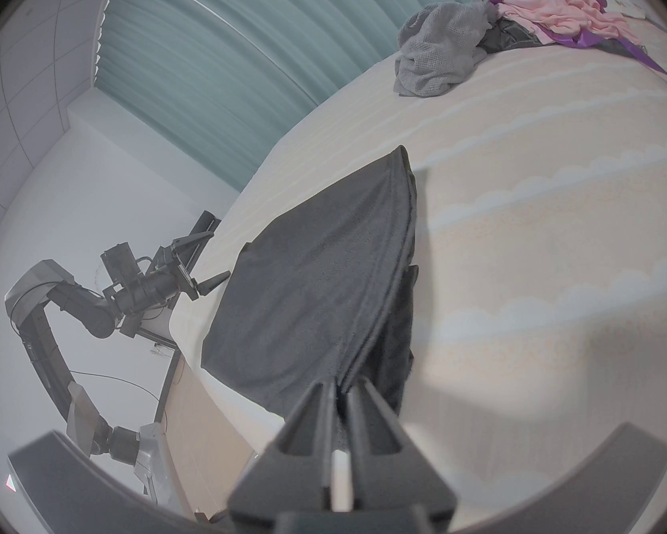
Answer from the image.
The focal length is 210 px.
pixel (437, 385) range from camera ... 9 cm.
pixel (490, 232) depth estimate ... 10 cm.
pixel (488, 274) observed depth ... 9 cm.
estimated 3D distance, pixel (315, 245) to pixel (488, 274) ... 14 cm.
